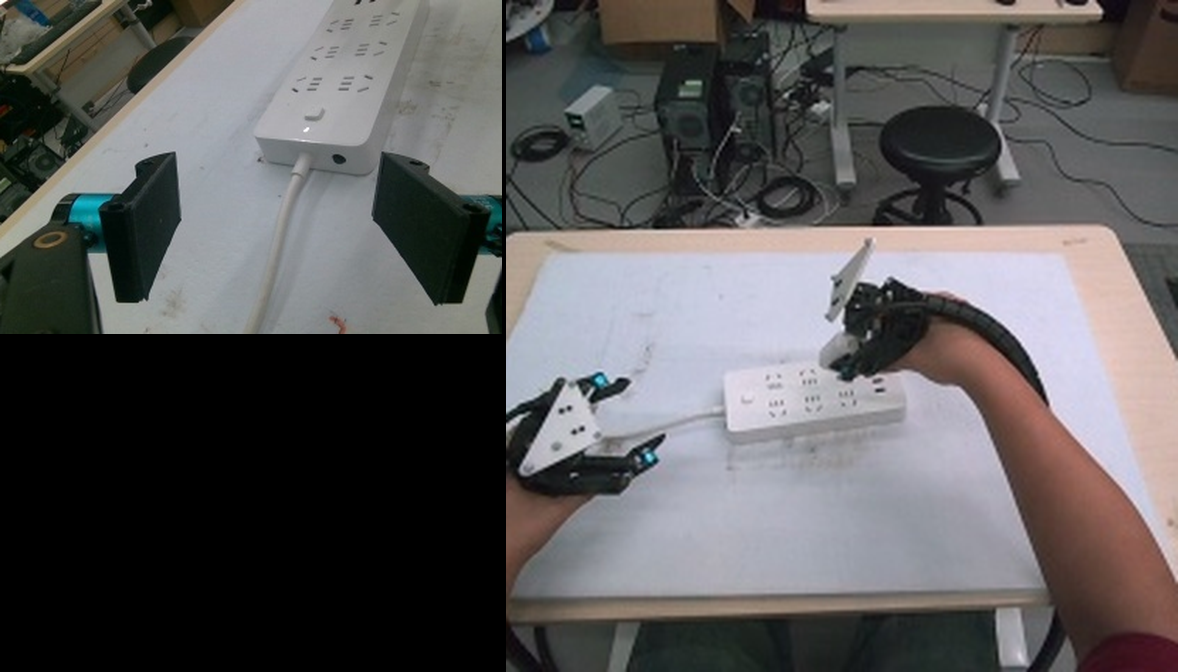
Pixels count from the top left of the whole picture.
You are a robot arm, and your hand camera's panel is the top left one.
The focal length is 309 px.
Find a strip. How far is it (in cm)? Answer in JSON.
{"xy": [346, 78], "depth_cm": 23.1}
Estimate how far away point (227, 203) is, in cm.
24.1
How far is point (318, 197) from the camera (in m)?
0.210
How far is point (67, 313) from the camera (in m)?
0.048
